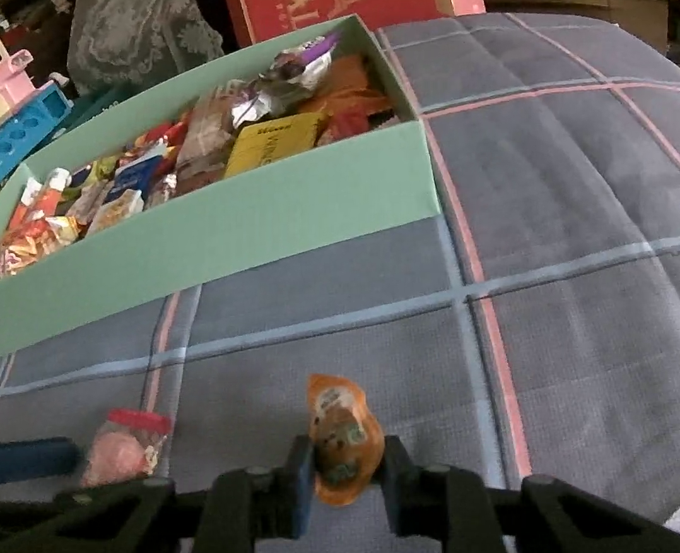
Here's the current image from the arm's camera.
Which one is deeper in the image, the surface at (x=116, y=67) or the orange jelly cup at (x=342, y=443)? surface at (x=116, y=67)
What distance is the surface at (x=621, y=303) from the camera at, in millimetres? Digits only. 174
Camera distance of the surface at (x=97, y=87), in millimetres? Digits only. 1030
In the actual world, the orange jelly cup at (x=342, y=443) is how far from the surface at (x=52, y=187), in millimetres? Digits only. 401
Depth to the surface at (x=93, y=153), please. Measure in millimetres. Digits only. 427
